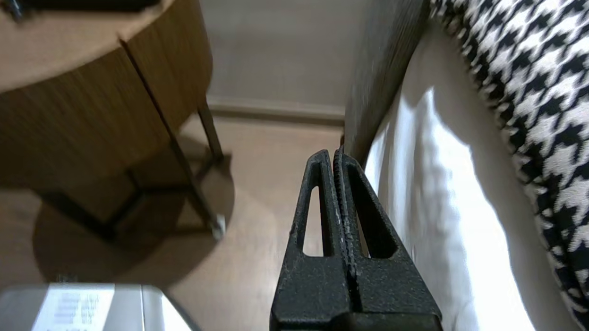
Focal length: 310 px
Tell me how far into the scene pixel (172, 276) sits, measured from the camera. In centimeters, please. 82.6 cm.
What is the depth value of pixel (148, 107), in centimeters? 37.4 cm.
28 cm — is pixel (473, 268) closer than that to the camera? Yes.
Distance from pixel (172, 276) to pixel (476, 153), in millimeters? 814 mm.
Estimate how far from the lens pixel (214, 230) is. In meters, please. 0.872 m.
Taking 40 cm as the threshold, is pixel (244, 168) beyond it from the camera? Yes.
